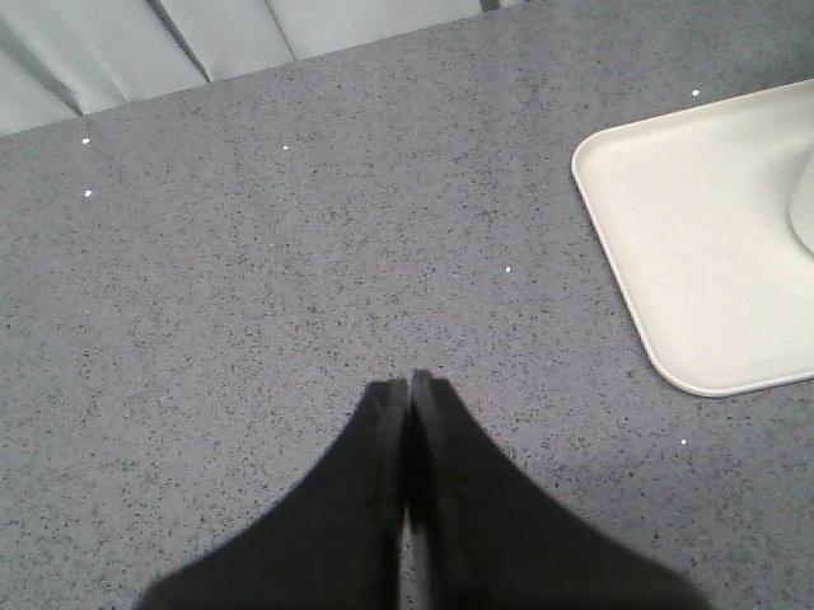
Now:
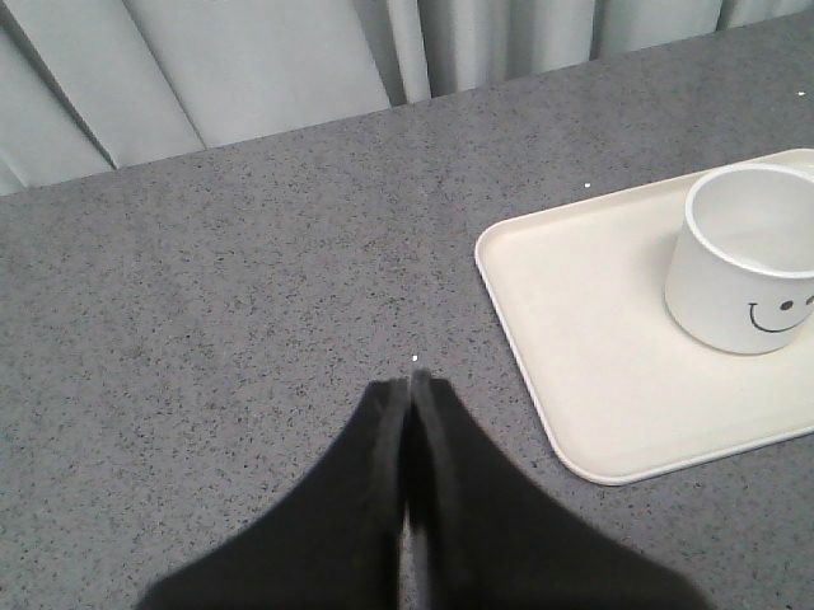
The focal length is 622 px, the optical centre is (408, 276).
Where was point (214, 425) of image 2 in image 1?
[316, 327]
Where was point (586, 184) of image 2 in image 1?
[695, 92]
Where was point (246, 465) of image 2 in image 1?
[346, 364]
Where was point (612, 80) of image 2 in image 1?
out of view
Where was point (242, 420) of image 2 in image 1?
[341, 323]
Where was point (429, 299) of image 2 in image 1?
[522, 212]
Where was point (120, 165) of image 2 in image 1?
[214, 79]
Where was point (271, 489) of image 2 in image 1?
hidden
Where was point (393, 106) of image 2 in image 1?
[485, 11]
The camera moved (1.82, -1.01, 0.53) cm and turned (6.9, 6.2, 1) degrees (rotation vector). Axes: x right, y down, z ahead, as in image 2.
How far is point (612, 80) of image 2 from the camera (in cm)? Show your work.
Match in image 1: out of view, so can't triangulate
Depth ~ 61.8 cm
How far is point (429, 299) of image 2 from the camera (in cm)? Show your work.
Match in image 1: (522, 212)
Lens distortion: small
Corrected for the turn = (522, 212) rotated by (-6.9, -6.2, -1) degrees = (453, 286)
Disparity in x = 453 - 429 = 24 px
Pixels from centre = 453 - 408 = 45 px
Depth = (focal length * move right - pixels from centre * move ahead) / disparity = (622 * 1.82 - 45 * 0.53) / 24 = (1132.04 - 23.85) / 24 = 1108.19 / 24 = 46.2 cm
